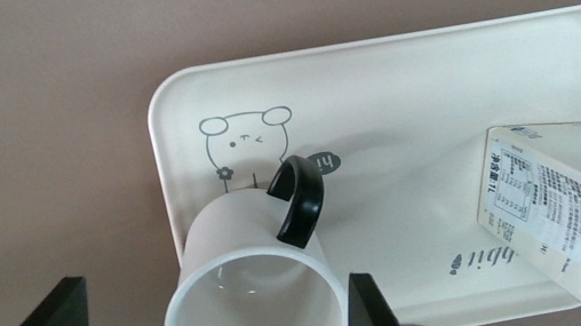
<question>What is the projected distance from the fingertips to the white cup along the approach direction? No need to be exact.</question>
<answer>136 millimetres</answer>
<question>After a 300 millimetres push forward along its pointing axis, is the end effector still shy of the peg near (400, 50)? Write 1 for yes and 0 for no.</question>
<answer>not in the image</answer>
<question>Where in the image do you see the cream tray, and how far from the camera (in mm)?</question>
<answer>(395, 84), 285 millimetres</answer>
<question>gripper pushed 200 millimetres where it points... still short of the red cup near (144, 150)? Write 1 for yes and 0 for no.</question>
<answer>not in frame</answer>
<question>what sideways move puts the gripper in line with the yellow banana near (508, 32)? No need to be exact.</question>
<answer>yellow banana not found</answer>
